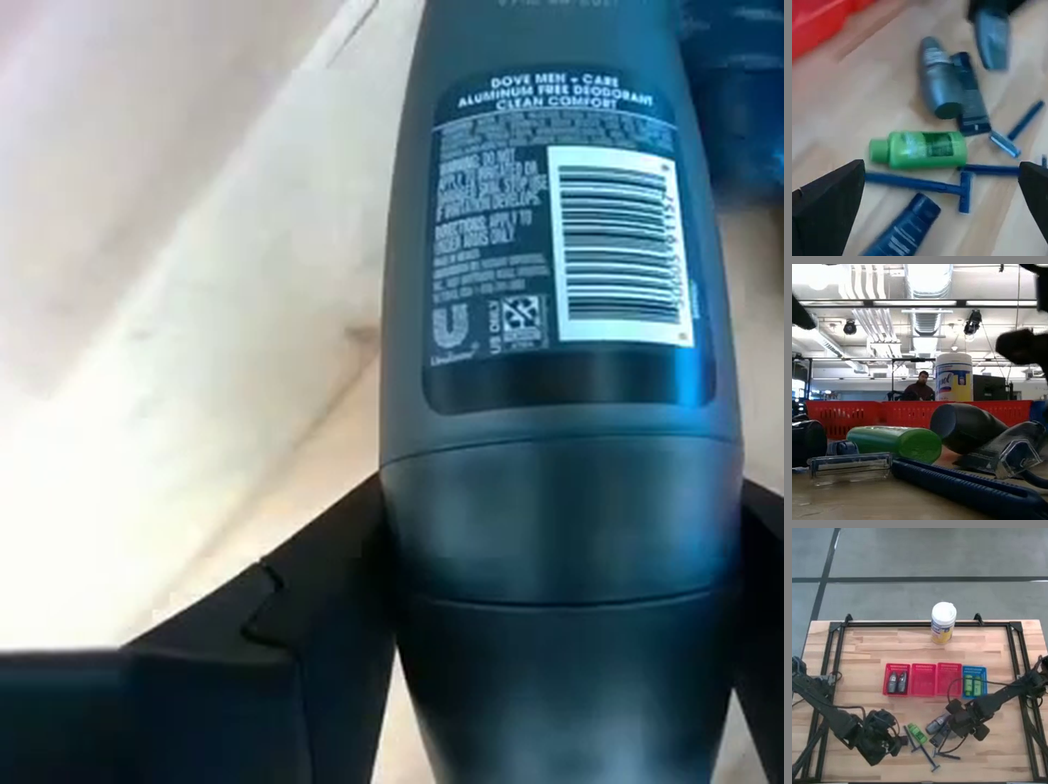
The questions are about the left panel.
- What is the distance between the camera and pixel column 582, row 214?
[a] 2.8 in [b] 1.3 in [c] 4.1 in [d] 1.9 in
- [a]
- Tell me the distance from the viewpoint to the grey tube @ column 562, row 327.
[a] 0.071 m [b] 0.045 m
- [a]
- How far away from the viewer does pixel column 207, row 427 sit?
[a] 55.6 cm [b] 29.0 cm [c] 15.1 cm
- [c]
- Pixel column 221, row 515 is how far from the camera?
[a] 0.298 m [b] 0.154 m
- [b]
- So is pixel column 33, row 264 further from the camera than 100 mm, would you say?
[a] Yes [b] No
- [a]
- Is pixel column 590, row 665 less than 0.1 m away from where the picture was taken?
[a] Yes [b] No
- [a]
